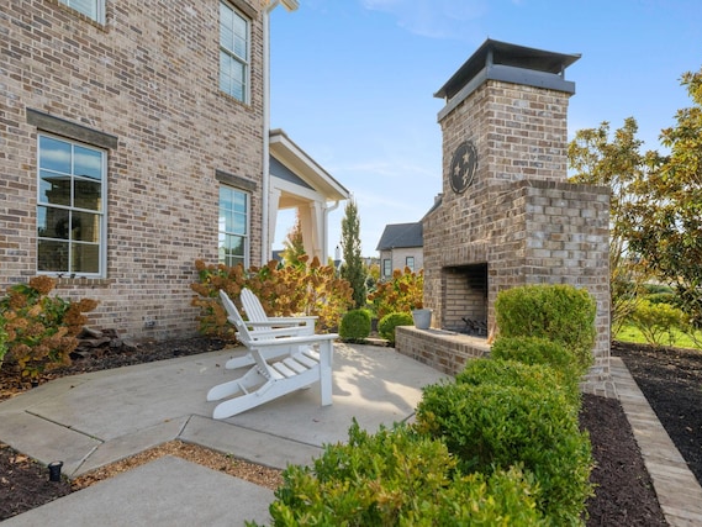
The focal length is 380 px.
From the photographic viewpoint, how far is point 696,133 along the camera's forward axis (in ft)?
17.0

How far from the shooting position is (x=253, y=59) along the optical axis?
26.5 ft

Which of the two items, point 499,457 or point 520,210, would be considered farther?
point 520,210

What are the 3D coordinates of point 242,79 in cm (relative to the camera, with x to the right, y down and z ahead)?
(-227, -384, 801)

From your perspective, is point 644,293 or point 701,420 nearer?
point 701,420

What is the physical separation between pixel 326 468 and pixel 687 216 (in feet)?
21.3

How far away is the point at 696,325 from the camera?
585cm

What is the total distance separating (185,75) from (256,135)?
1.76m

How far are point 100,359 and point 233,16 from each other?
695cm

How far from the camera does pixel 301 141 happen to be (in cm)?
933

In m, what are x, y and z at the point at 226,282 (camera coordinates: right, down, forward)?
(-1.97, 0.30, 6.05)

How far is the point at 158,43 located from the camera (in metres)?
6.27

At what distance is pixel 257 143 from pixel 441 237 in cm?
448

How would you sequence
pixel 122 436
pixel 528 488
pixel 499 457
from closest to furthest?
pixel 528 488 < pixel 499 457 < pixel 122 436

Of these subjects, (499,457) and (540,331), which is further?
(540,331)

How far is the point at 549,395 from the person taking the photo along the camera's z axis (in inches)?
71.5

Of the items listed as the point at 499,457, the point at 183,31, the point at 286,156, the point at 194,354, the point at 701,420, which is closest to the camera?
the point at 499,457

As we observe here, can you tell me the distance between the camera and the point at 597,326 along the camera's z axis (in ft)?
14.2

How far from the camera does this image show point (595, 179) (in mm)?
7645

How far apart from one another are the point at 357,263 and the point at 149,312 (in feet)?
20.2

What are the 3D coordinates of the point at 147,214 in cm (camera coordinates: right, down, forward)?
(-322, -78, 607)

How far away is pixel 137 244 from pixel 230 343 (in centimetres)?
211

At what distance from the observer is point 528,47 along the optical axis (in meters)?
5.00
